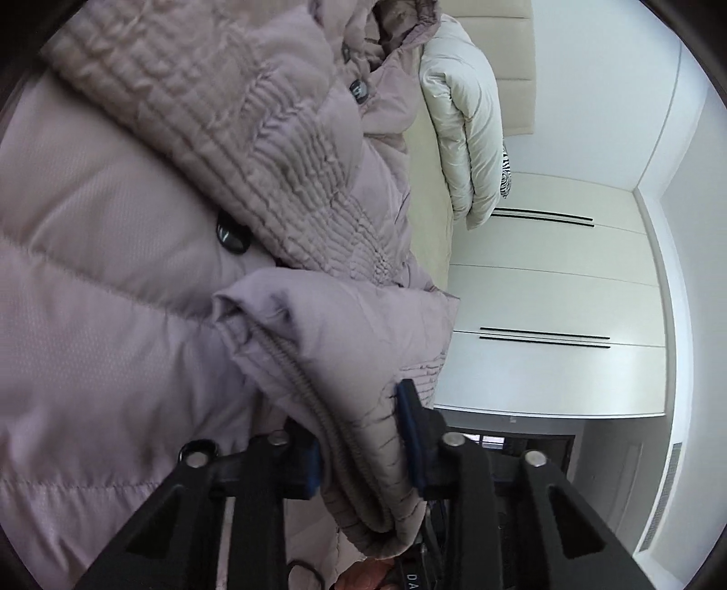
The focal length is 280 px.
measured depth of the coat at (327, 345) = 0.086 meters
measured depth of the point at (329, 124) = 0.129 meters
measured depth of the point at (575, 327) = 1.344 meters
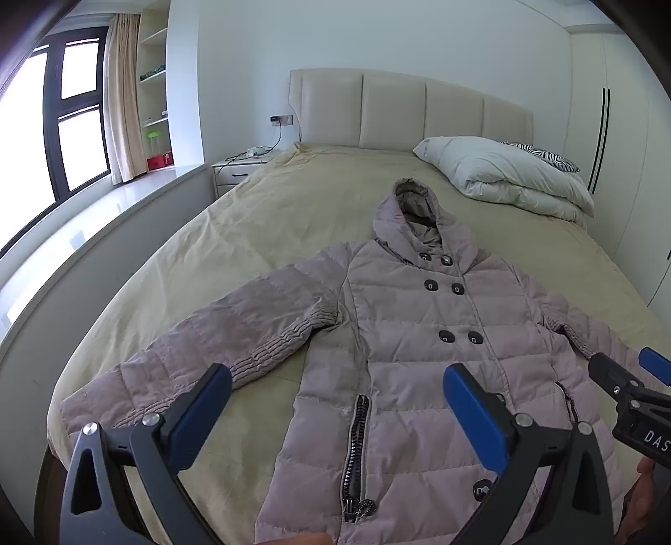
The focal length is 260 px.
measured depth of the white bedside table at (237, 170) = 1.485 meters
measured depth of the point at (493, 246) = 0.562 meters
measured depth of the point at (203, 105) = 1.225 meters
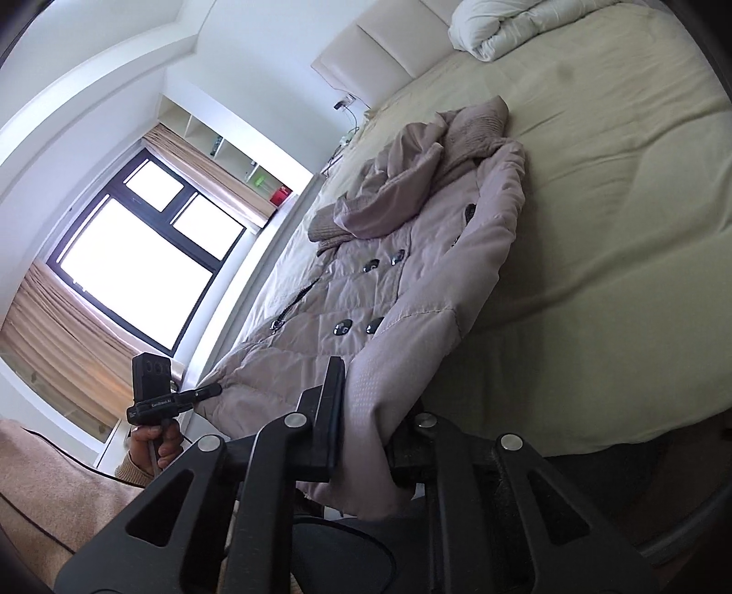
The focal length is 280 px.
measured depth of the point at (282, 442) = 0.069 meters
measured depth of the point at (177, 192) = 2.160 meters
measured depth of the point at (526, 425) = 0.170 meters
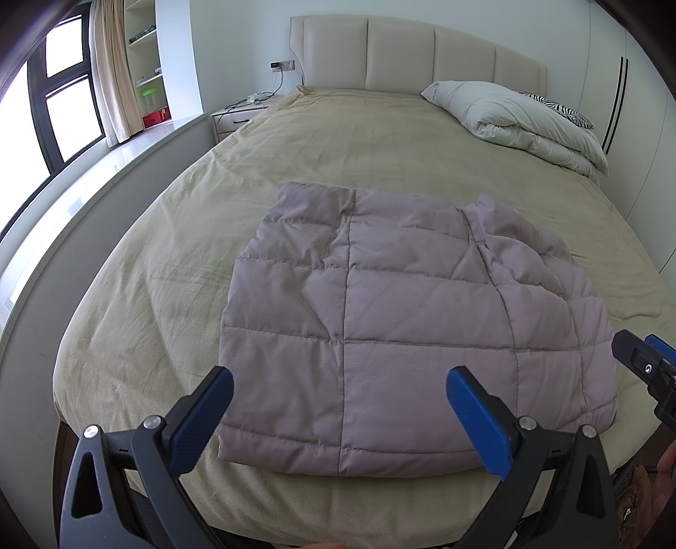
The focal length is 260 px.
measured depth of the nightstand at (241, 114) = 1.265 meters
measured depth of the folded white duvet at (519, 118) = 0.614 meters
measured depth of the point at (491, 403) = 0.076 meters
